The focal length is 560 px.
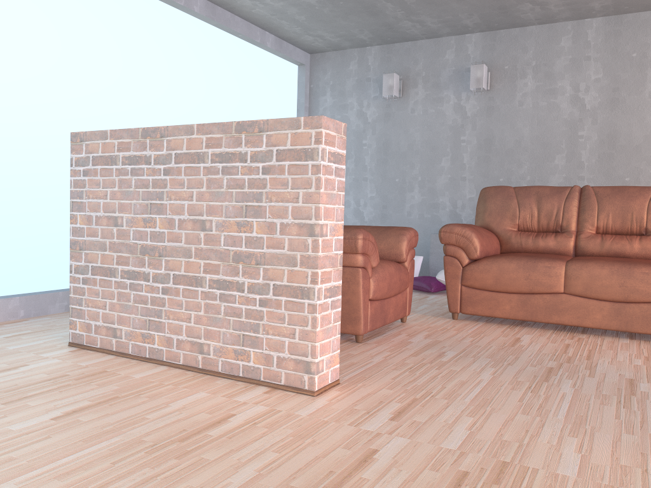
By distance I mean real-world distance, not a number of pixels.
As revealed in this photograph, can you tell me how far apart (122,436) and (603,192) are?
365 centimetres

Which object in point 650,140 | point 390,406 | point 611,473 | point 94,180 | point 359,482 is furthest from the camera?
point 650,140

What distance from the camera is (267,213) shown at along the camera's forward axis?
2.22 m

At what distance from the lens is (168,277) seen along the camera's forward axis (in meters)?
2.48

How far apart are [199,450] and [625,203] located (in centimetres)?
349

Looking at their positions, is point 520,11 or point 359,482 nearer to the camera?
point 359,482

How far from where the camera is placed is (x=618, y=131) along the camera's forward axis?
485 centimetres

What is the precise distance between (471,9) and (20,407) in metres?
4.48

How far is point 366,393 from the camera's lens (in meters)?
2.19

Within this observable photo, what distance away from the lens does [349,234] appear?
294 centimetres

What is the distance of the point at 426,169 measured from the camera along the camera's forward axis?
5681 mm

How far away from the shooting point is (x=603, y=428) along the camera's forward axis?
74.5 inches

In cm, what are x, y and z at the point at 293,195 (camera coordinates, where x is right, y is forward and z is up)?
(-12, 216, 19)

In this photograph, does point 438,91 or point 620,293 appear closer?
point 620,293

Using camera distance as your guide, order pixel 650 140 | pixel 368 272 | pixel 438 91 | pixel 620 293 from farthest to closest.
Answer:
pixel 438 91 → pixel 650 140 → pixel 620 293 → pixel 368 272

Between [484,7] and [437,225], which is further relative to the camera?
[437,225]

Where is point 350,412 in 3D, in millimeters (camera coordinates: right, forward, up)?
(88, 1974, -591)

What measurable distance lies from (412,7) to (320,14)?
32.3 inches

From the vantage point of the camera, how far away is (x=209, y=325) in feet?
7.79

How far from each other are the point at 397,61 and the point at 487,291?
9.96 ft

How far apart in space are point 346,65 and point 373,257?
11.8ft

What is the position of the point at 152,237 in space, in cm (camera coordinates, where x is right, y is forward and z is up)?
(-77, 252, 3)

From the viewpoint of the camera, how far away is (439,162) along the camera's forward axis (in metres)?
5.61
